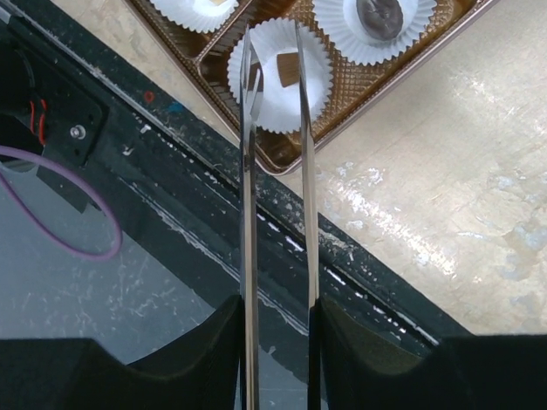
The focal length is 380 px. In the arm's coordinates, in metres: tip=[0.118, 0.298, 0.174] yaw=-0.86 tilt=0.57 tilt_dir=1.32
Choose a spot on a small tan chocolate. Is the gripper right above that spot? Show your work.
Small tan chocolate: pixel (289, 67)
Going straight down, the gripper lands at: (354, 195)
Gap right in the image ≈ -0.046 m
Gap up in the image ≈ 0.095 m
Image right, in the arm's axes = (cos(yaw), sin(yaw)) = (cos(-0.86), sin(-0.86)) = (0.652, -0.758)
Image up, in the arm's axes = (-sin(yaw), cos(yaw)) = (0.758, 0.652)
Move = gap right × image right + gap up × image up = -0.046 × (0.652, -0.758) + 0.095 × (0.758, 0.652) = (0.042, 0.097) m
New position = tip + move = (0.118, 0.298) + (0.042, 0.097) = (0.160, 0.395) m
Distance to move = √(0.042² + 0.097²) = 0.106 m
Lined up (within 0.02 m)? 0.106 ≥ 0.02, so no
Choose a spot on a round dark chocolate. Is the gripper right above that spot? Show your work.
Round dark chocolate: pixel (379, 8)
Going straight down, the gripper lands at: (354, 195)
Gap right in the image ≈ 0.014 m
Gap up in the image ≈ 0.129 m
Image right, in the arm's axes = (cos(yaw), sin(yaw)) = (cos(-0.86), sin(-0.86)) = (0.652, -0.758)
Image up, in the arm's axes = (-sin(yaw), cos(yaw)) = (0.758, 0.652)
Move = gap right × image right + gap up × image up = 0.014 × (0.652, -0.758) + 0.129 × (0.758, 0.652) = (0.107, 0.073) m
New position = tip + move = (0.118, 0.298) + (0.107, 0.073) = (0.225, 0.371) m
Distance to move = √(0.107² + 0.073²) = 0.130 m
Lined up (within 0.02 m)? 0.130 ≥ 0.02, so no
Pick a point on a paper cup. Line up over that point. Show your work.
Paper cup: pixel (368, 51)
Going straight down, the gripper lands at: (354, 195)
Gap right in the image ≈ 0.009 m
Gap up in the image ≈ 0.103 m
Image right, in the arm's axes = (cos(yaw), sin(yaw)) = (cos(-0.86), sin(-0.86)) = (0.652, -0.758)
Image up, in the arm's axes = (-sin(yaw), cos(yaw)) = (0.758, 0.652)
Move = gap right × image right + gap up × image up = 0.009 × (0.652, -0.758) + 0.103 × (0.758, 0.652) = (0.084, 0.060) m
New position = tip + move = (0.118, 0.298) + (0.084, 0.060) = (0.202, 0.358) m
Distance to move = √(0.084² + 0.060²) = 0.103 m
Already lined up (within 0.02 m)? 0.103 ≥ 0.02, so no
